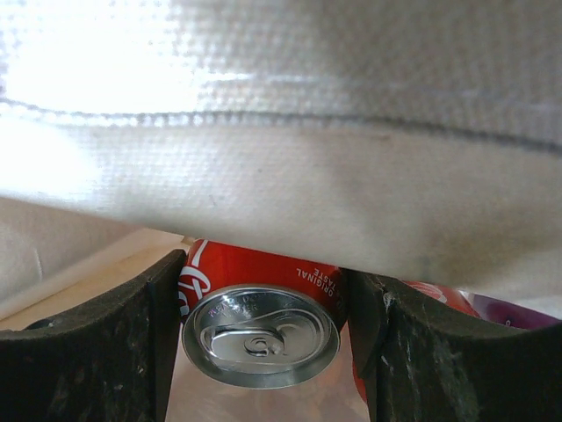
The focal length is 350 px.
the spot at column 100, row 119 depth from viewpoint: 2.4 inches.
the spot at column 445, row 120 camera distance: 2.3 inches.
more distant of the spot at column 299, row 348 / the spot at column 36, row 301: The spot at column 36, row 301.
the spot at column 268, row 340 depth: 4.5 inches.
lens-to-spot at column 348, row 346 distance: 8.7 inches.
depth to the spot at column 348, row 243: 3.1 inches.
